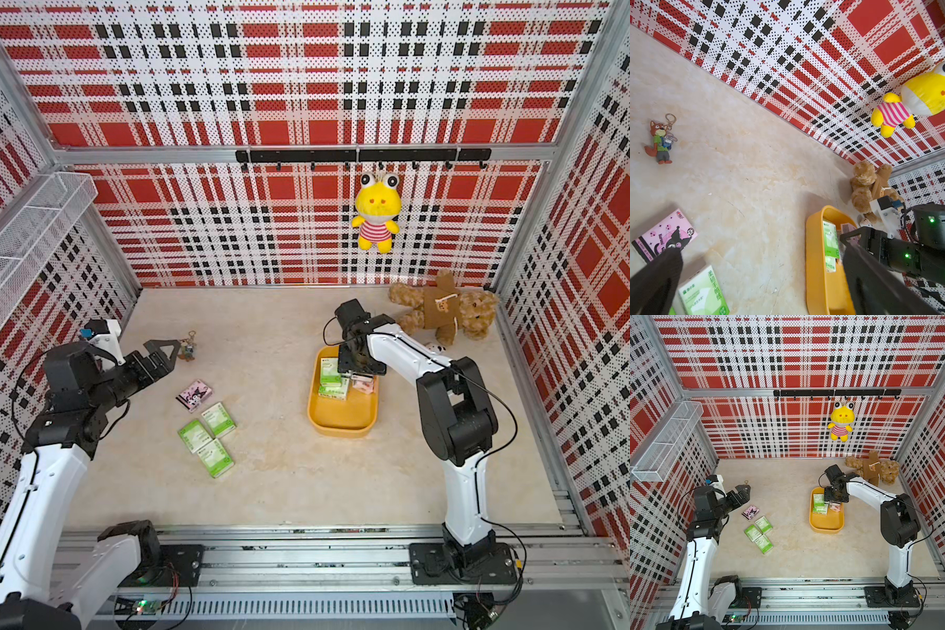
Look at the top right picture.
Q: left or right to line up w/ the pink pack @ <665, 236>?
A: Left.
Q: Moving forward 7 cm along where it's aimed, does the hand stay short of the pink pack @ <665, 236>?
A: Yes.
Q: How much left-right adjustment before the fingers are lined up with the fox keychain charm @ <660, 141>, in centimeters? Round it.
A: 19 cm left.
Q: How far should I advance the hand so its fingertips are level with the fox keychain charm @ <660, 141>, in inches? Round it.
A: 9 in.
